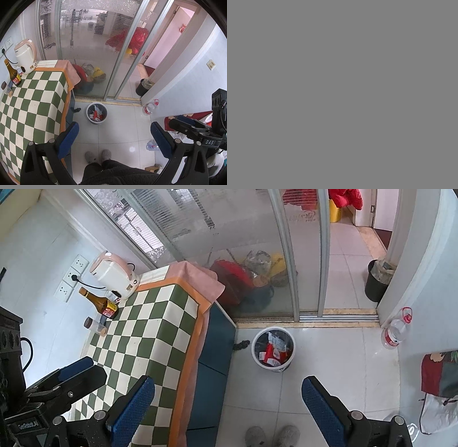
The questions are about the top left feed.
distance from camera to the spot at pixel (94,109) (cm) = 97.0
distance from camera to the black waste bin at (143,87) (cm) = 140.6
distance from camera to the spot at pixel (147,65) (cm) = 225.6
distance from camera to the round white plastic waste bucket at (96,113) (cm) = 96.9
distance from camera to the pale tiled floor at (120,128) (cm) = 119.9
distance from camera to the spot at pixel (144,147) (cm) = 113.6
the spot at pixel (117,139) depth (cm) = 110.0
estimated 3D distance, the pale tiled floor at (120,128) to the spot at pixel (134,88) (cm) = 81.7
